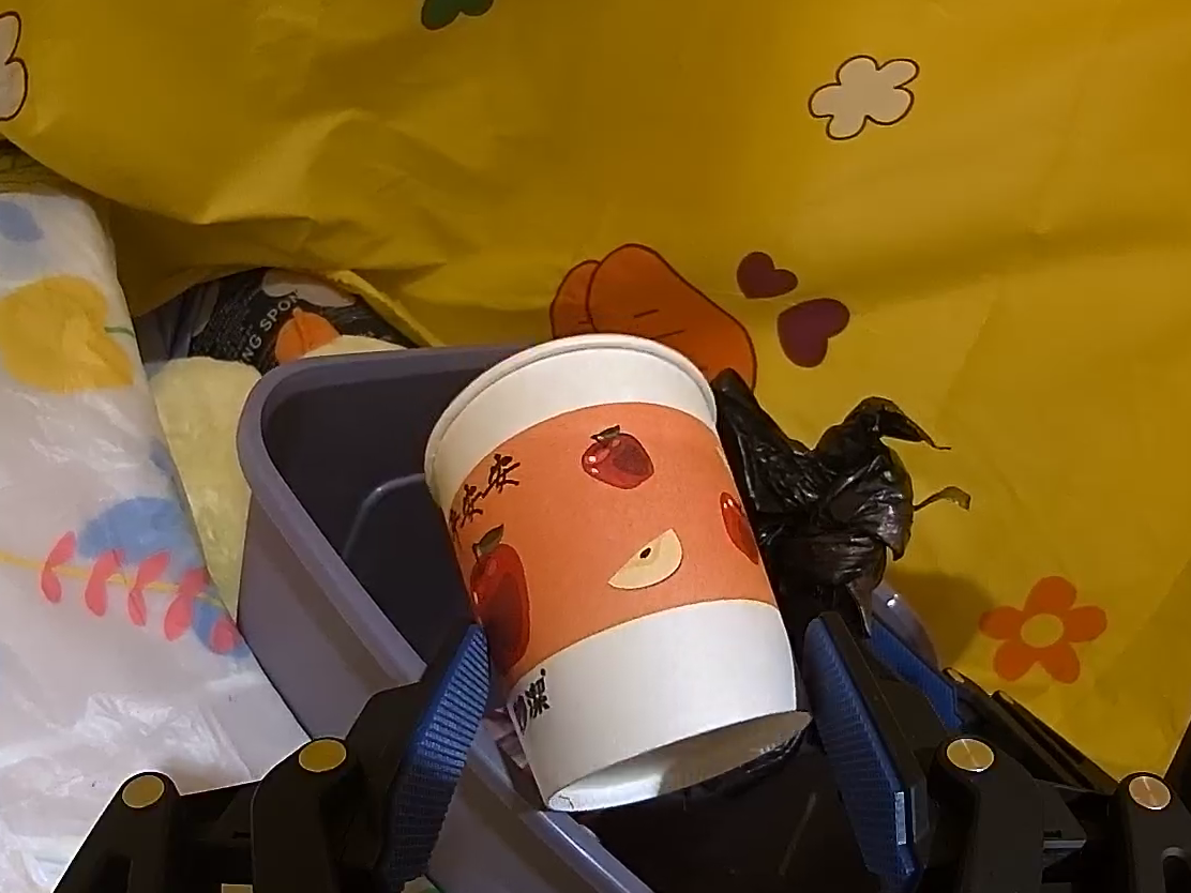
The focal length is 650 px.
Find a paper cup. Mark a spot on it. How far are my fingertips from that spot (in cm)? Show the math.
Where the fingertips would meet: at (646, 639), depth ≈ 13.1 cm
Paper cup: at (612, 560), depth ≈ 10.1 cm
Forward = object depth - fingertip depth = 10.1 - 13.1 = -3.0 cm
Right of the fingertips ≈ -0.5 cm
Down from the fingertips ≈ -2.1 cm
Distance = sqrt(forward^2 + right^2 + down^2) = sqrt((-3.0)^2 + (-0.5)^2 + (-2.1)^2) = 3.7 cm
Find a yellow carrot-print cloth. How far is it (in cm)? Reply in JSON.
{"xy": [870, 108], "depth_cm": 32.0}
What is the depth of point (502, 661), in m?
0.106
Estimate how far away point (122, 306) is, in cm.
21.8
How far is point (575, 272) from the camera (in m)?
0.420
